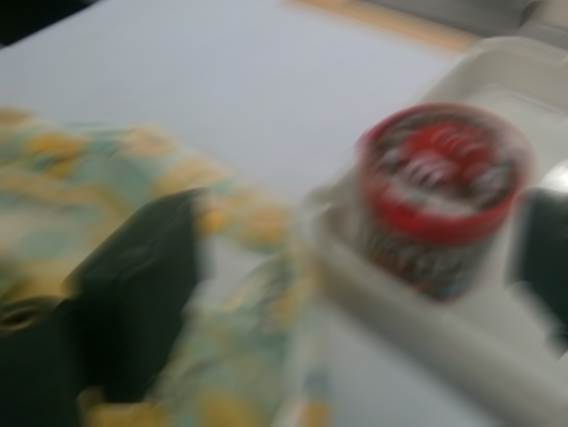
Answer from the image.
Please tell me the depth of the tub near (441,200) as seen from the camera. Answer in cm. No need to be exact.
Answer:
16 cm.
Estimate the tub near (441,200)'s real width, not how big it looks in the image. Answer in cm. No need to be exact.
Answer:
6 cm.
